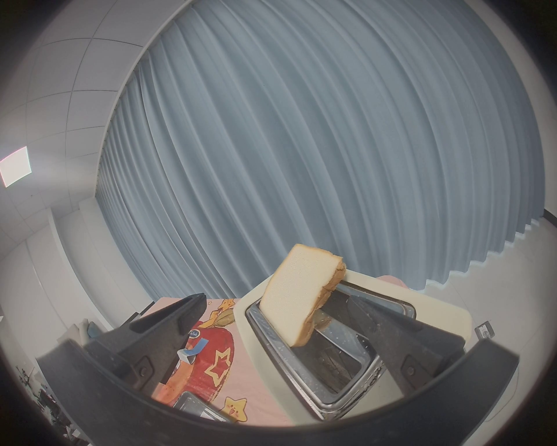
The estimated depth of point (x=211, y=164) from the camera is 827 millimeters.
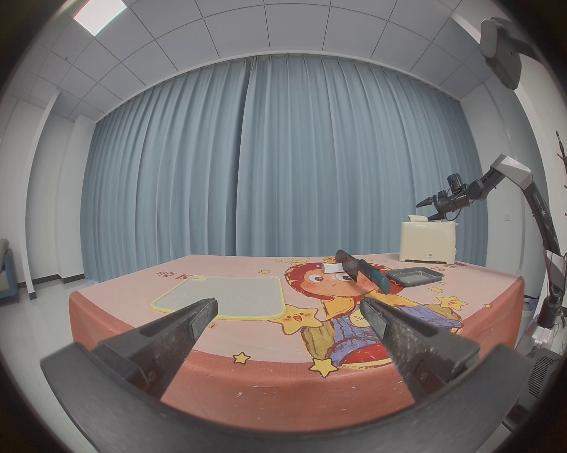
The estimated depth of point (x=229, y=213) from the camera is 1164 millimeters.
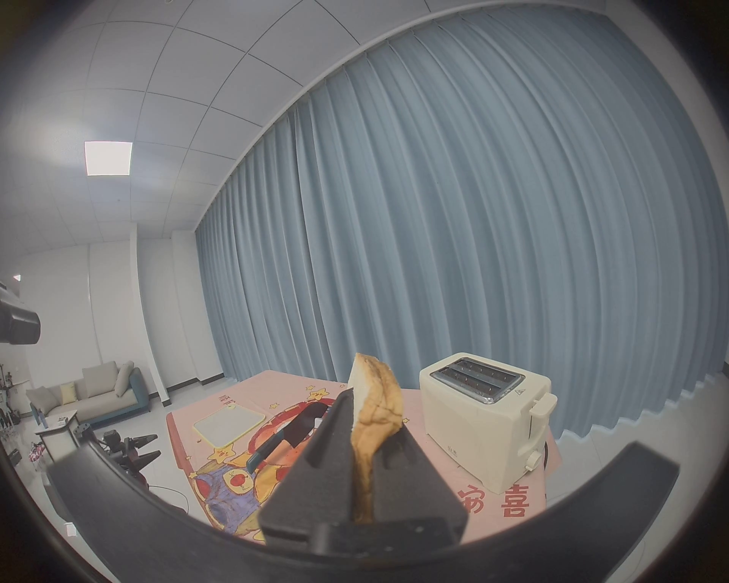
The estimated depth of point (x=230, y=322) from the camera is 2402 millimeters.
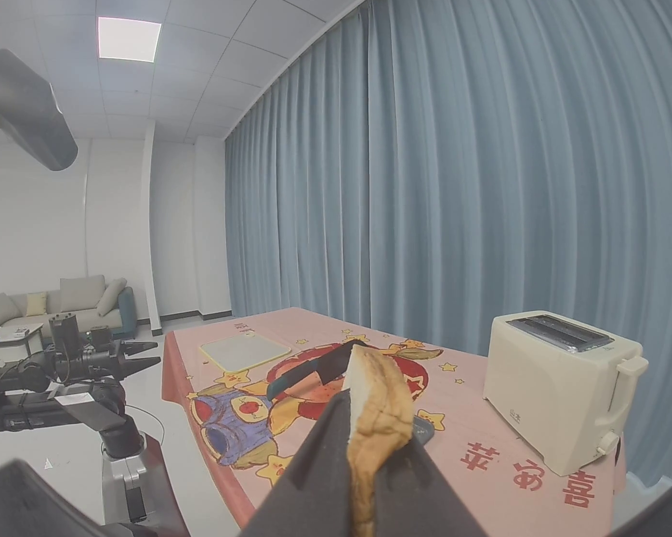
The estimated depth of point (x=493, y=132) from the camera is 852 millimeters.
